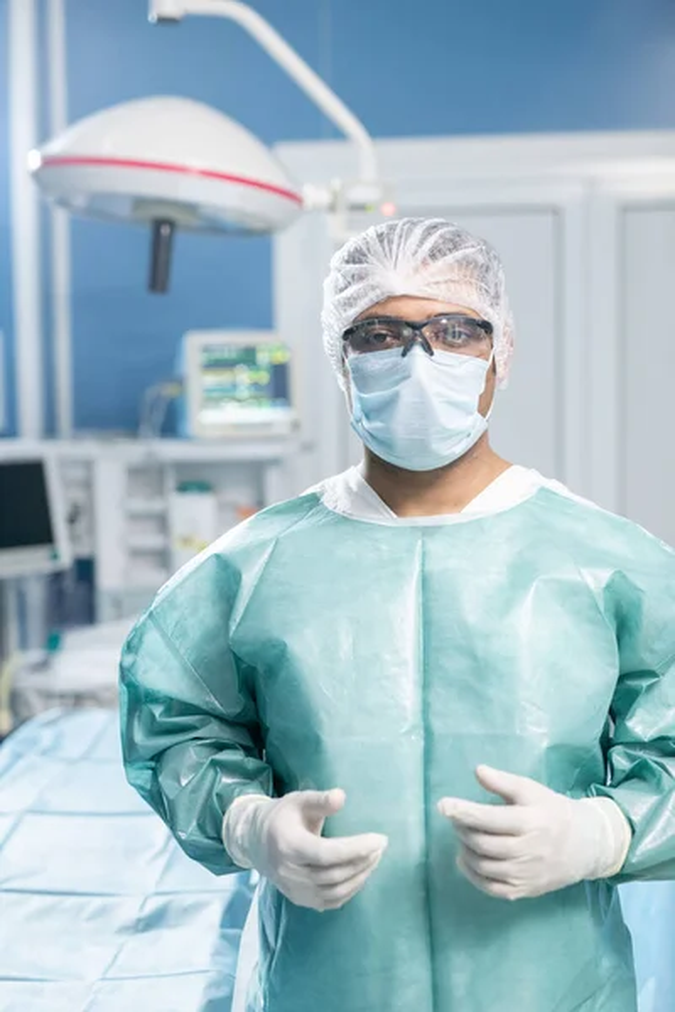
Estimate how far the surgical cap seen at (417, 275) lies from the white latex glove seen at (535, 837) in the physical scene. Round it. Roughly 0.6 m.
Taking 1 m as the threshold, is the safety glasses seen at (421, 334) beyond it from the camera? Yes.
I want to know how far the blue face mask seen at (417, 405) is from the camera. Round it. That's 1.9 m.
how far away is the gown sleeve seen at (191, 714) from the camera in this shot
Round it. The gown sleeve seen at (191, 714) sits about 2.0 m away.
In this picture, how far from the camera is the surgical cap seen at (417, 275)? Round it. Its depth is about 1.9 m.
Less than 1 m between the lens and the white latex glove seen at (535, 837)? No.
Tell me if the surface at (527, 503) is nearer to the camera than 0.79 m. No.
